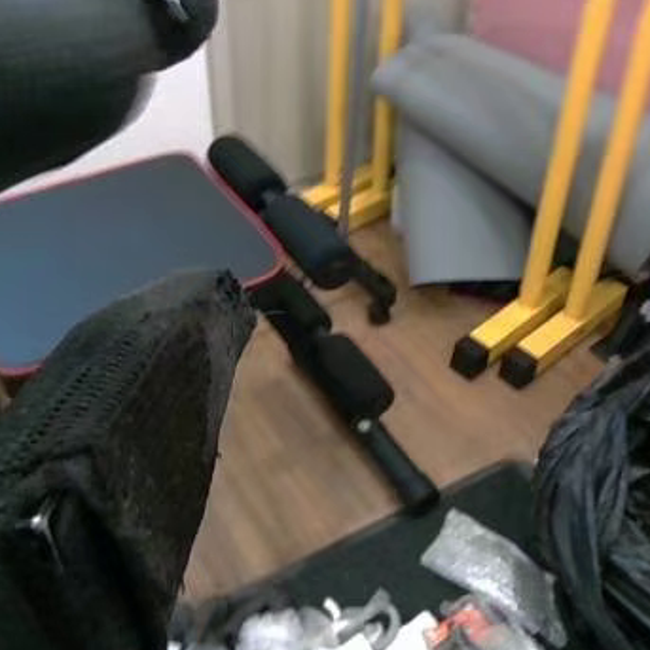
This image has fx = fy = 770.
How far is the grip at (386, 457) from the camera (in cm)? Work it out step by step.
Actual size: about 16.1 cm
Edges: (357, 423), (428, 506)
Size in pixels = sqrt((428 - 357)^2 + (506 - 423)^2) = 109 px
Distance from the camera = focal length * actual size / size in pixels = 770 * 16.1 / 109 = 113.7 cm
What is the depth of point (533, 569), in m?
0.997
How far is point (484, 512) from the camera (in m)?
1.092
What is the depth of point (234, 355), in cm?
10.2
